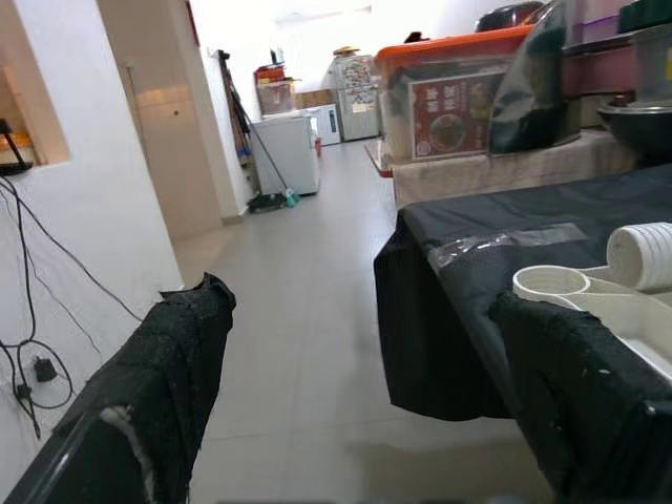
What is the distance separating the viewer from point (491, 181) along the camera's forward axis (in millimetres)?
1072

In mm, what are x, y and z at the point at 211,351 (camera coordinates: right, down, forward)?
(-27, 20, 89)

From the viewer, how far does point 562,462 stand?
7.5 centimetres

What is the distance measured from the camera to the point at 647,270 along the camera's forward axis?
301 millimetres

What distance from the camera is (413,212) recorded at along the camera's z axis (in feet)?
2.273

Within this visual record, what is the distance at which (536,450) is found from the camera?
0.085 meters

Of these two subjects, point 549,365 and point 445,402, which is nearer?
point 549,365

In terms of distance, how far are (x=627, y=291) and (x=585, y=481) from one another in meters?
0.296

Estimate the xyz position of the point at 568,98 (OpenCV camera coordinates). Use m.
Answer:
(0.566, -0.387, 1.073)

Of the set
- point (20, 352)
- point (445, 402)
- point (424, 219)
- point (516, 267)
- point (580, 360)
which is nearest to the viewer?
point (580, 360)

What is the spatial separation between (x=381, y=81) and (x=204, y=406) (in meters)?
1.108

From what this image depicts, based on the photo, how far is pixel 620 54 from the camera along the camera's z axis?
3.165 ft

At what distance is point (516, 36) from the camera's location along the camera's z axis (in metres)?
0.977

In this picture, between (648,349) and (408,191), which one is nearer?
(648,349)

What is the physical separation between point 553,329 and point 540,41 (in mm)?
1115

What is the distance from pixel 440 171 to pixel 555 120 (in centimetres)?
30.4

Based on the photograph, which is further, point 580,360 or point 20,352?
point 20,352

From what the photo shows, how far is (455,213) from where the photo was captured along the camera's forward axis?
2.102 ft

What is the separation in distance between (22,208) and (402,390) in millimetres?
1169

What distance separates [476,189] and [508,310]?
1.040 meters

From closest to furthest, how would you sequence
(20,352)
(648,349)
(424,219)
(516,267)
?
1. (648,349)
2. (516,267)
3. (424,219)
4. (20,352)

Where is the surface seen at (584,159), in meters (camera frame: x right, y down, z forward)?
(0.588, -0.228, 1.042)

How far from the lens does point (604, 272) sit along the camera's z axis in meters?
0.342
